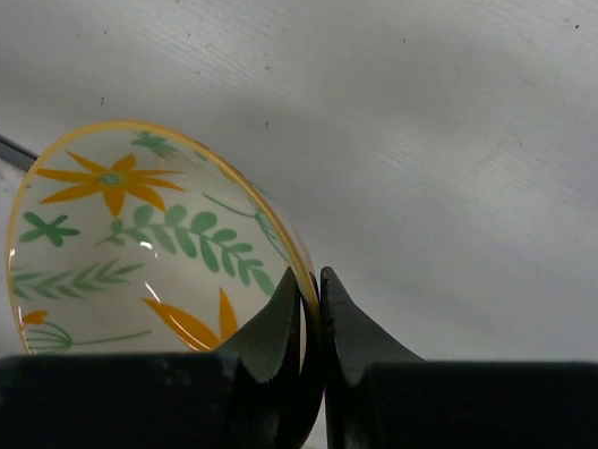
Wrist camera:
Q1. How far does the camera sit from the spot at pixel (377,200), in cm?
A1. Around 29.9 cm.

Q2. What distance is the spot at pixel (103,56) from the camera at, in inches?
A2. 12.1 in, roughly.

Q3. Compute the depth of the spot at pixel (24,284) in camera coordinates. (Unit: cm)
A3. Estimated at 16.9 cm.

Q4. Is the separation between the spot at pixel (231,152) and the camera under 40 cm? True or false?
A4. true

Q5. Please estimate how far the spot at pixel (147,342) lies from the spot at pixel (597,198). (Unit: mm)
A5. The distance is about 262 mm.

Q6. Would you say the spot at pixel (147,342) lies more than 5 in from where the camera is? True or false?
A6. true

